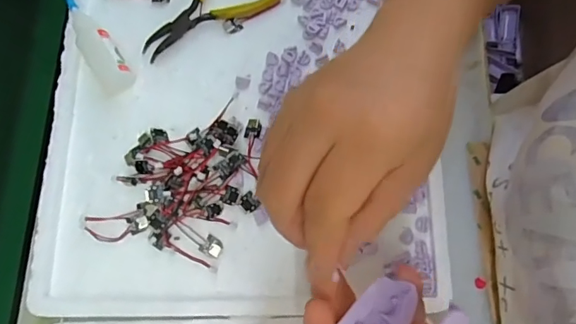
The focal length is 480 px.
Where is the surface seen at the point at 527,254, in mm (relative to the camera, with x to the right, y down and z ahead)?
(130, 50, 256)

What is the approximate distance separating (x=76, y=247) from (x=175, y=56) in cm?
15.1

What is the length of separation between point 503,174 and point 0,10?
42.0cm

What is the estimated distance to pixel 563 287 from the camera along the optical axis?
0.228m

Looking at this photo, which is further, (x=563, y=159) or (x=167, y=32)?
(x=167, y=32)

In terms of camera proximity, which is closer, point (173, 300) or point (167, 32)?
point (173, 300)

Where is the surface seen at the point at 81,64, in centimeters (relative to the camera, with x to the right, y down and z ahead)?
(-15.0, -7.2, 35.0)

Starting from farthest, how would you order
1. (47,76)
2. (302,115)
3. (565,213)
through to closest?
(47,76), (565,213), (302,115)

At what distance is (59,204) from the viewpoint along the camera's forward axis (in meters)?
0.332

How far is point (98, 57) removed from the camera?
1.139ft

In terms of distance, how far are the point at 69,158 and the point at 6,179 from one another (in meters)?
0.078

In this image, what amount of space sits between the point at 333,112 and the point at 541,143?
0.133m

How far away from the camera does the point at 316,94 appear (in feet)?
0.673

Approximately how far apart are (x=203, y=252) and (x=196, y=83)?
0.124 m

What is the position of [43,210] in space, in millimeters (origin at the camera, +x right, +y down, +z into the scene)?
(-165, 32, 331)

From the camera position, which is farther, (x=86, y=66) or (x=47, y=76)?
(x=47, y=76)

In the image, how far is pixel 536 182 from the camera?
0.246 m

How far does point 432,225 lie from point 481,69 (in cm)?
14.0

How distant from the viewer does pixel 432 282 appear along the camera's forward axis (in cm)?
31.1

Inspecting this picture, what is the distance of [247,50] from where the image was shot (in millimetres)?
358

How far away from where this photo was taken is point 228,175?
0.333m

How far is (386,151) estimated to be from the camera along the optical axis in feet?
0.631

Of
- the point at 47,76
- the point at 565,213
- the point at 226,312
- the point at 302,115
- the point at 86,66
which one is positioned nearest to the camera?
the point at 302,115
